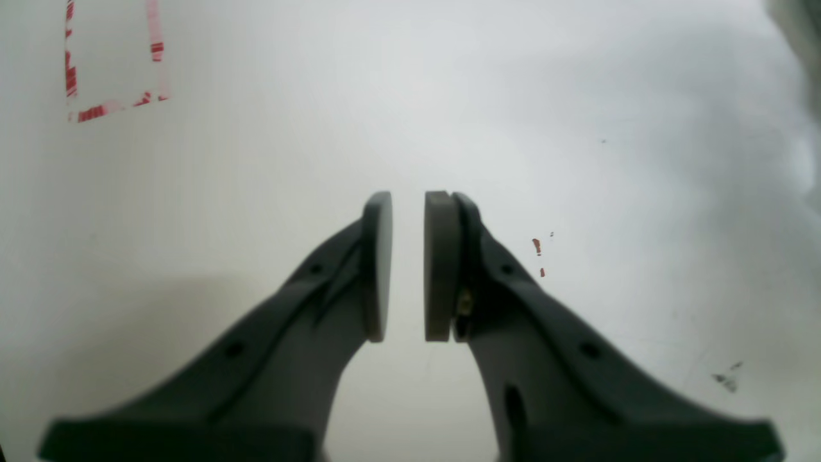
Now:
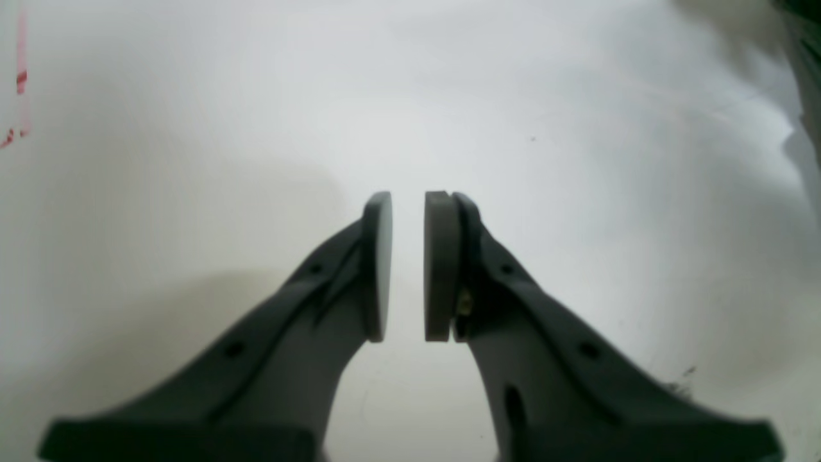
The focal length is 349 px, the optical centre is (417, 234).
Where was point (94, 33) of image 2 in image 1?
[223, 18]
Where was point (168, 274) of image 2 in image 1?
[264, 226]
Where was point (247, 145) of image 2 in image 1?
[343, 122]
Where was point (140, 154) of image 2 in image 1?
[251, 122]
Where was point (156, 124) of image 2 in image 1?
[267, 98]
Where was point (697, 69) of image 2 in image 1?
[767, 85]
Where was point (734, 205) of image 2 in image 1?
[794, 213]
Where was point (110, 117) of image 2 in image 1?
[229, 89]
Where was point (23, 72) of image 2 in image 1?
[161, 46]
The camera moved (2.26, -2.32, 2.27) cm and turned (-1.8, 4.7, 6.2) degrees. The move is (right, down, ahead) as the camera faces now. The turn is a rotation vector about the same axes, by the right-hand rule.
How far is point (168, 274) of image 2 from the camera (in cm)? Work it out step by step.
Same point in image 1: (264, 226)
Lens distortion: small
Without the rotation = (264, 226) rotated by (1.8, -4.7, -6.2) degrees = (228, 233)
Shift in x = 228 - 168 = 60 px
Pixels from centre = 228 - 417 = -189 px
Depth = (focal length × move right - pixels from centre × move ahead) / shift = (349 × 2.26 - (-189) × 2.27) / 60 = (788.74 - (-429.03)) / 60 = 1217.77 / 60 = 20.3 cm
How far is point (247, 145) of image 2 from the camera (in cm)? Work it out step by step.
Same point in image 1: (343, 122)
Lens distortion: small
Without the rotation = (343, 122) rotated by (1.8, -4.7, -6.2) degrees = (299, 118)
Shift in x = 299 - 247 = 52 px
Pixels from centre = 299 - 417 = -118 px
Depth = (focal length × move right - pixels from centre × move ahead) / shift = (349 × 2.26 - (-118) × 2.27) / 52 = (788.74 - (-267.86)) / 52 = 1056.6 / 52 = 20.3 cm
